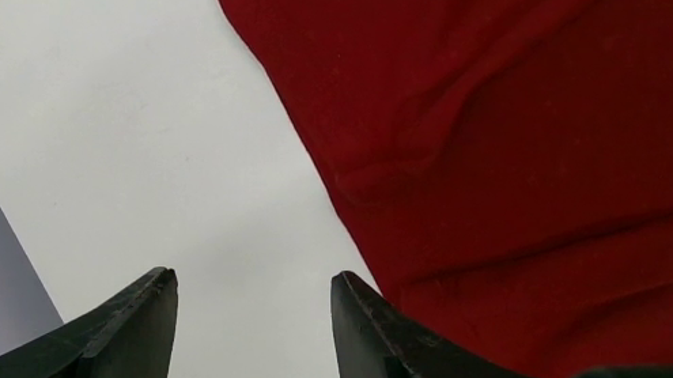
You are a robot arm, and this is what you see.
The red cloth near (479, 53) lies ahead of the gripper tips, along the gripper axis, by 3.8 inches.
To line the gripper up with the red cloth, it needs to move 3.4 inches right.
